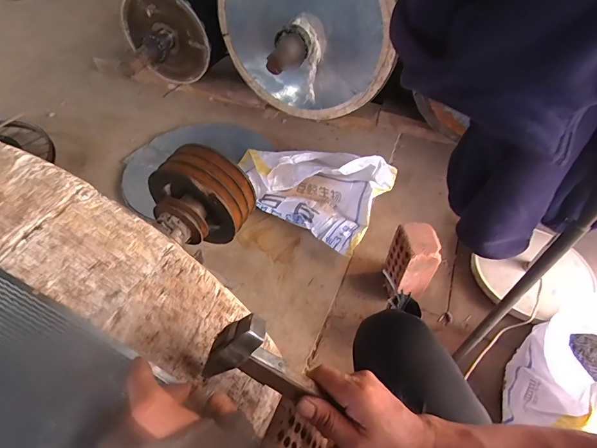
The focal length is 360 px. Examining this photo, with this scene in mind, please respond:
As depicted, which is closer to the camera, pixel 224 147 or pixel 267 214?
pixel 267 214

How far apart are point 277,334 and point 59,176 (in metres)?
0.65

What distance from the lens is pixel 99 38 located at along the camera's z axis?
174.6cm

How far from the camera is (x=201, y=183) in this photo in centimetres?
63.1

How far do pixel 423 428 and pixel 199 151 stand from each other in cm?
54.5

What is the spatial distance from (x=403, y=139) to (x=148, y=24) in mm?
1042

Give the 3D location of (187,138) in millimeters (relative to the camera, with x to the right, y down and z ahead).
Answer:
(-427, -328, 1385)

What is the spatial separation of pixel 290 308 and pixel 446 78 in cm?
73.7

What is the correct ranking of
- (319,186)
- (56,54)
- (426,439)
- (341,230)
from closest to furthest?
(426,439)
(341,230)
(319,186)
(56,54)

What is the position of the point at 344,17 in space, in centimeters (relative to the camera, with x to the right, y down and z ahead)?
(13.0, -58.2, 101.6)

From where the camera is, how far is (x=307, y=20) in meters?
1.08

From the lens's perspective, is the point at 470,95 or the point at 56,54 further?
the point at 56,54

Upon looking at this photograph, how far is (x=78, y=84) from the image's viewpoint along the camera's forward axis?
60.91 inches

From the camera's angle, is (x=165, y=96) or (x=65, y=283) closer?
(x=65, y=283)

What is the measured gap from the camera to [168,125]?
4.686 ft

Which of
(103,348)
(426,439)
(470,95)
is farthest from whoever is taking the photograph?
(470,95)

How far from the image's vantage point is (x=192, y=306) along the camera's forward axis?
1.140 ft

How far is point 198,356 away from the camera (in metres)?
0.34

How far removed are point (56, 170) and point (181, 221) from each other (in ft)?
1.01

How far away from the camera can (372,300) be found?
1013 mm

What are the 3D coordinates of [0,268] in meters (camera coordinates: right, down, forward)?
(-0.234, 0.035, 0.283)

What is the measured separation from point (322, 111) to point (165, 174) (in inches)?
30.65

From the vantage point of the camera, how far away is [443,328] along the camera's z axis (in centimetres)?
94.6
